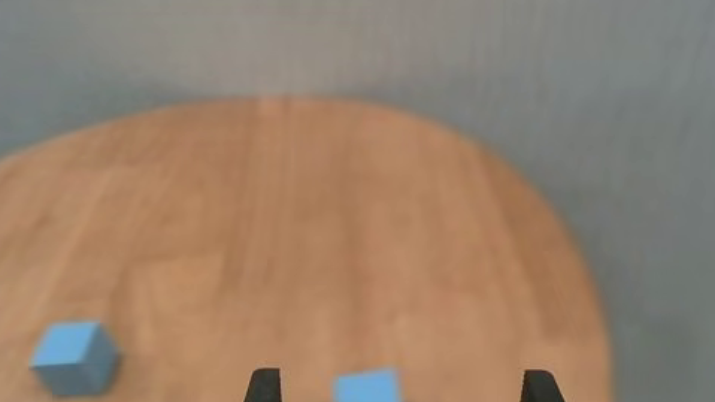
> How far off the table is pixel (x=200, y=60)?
1.5 in
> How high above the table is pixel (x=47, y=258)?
0.0 in
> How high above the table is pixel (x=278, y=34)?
2.5 in
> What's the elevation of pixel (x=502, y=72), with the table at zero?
0.8 in
